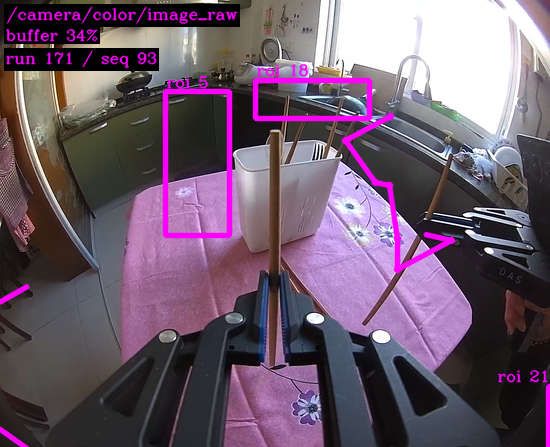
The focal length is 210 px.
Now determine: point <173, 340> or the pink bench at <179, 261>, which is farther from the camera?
pink bench at <179, 261>
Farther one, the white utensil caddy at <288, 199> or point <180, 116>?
point <180, 116>
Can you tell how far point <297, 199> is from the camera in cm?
29.1
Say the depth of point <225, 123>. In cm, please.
150.0
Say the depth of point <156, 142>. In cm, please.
139.3
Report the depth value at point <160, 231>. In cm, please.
36.1
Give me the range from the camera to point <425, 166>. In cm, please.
59.5
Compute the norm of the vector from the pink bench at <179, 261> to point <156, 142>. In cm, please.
150.3
